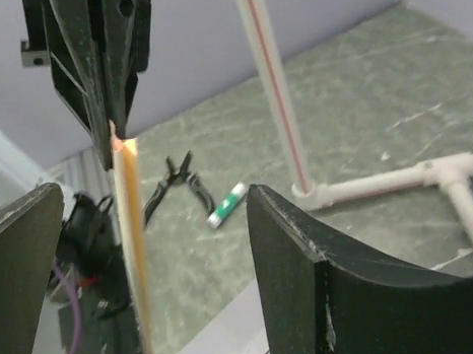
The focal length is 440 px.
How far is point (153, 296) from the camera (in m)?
0.656
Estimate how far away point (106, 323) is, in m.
0.649
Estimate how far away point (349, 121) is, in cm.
74.5
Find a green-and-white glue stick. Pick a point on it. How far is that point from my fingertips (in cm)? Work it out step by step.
Where the fingertips would meet: at (154, 193), depth ≈ 14.9 cm
Green-and-white glue stick: at (227, 206), depth ≈ 69.8 cm
Forward = object depth - fingertip depth = 69.8 - 14.9 = 54.9 cm
Right of the fingertips ≈ 9.5 cm
Down from the fingertips ≈ 9.0 cm
Distance = √(forward² + right² + down²) = √(54.9² + 9.5² + 9.0²) = 56.4 cm
